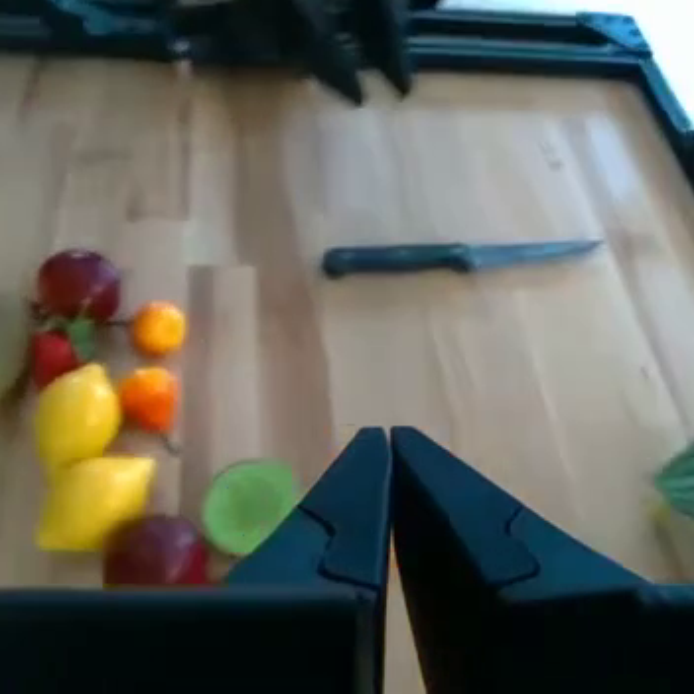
Hey, how wide's the lemon @ (97,497)?
1) 0.145 meters
2) 0.046 meters
3) 0.082 meters
4) 0.257 meters
Answer:
2
If I'm looking through this camera, how far away is the lemon @ (97,497)?
1) 0.459 meters
2) 0.301 meters
Answer:
2
